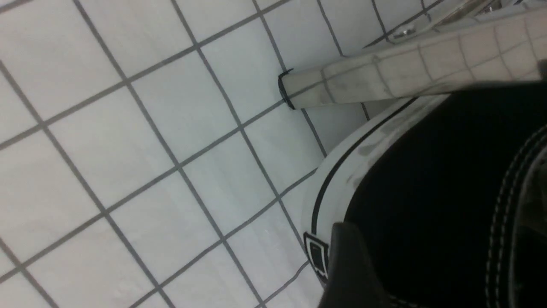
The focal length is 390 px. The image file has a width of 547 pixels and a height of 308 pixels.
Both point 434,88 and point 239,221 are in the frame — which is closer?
point 434,88

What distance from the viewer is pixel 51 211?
0.17 meters

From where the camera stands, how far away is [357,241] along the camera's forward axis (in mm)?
102

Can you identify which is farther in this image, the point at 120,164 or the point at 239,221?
the point at 239,221

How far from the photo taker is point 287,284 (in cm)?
23.7

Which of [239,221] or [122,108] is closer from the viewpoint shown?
[122,108]

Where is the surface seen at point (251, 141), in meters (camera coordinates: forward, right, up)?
(0.217, -0.014, 0.010)

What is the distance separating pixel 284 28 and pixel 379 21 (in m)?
0.07

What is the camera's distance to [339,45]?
0.24 metres

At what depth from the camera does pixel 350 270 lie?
91 millimetres

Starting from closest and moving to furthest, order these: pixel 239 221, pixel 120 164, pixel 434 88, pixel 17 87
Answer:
pixel 434 88 → pixel 17 87 → pixel 120 164 → pixel 239 221

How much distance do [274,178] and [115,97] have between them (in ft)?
0.31

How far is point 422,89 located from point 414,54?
1.3 centimetres

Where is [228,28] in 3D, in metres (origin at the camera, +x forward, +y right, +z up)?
(0.205, -0.025, 0.069)

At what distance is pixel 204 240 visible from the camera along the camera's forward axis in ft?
0.69

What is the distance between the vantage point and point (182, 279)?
0.21 meters

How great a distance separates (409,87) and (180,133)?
113 mm

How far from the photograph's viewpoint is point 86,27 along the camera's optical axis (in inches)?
6.87

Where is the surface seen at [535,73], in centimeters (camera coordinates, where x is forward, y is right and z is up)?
(11.1, 7.5, 2.4)

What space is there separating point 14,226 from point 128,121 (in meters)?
0.07

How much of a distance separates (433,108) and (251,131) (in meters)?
0.10

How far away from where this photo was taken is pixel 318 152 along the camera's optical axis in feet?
0.79

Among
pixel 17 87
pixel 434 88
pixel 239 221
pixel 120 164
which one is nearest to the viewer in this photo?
pixel 434 88
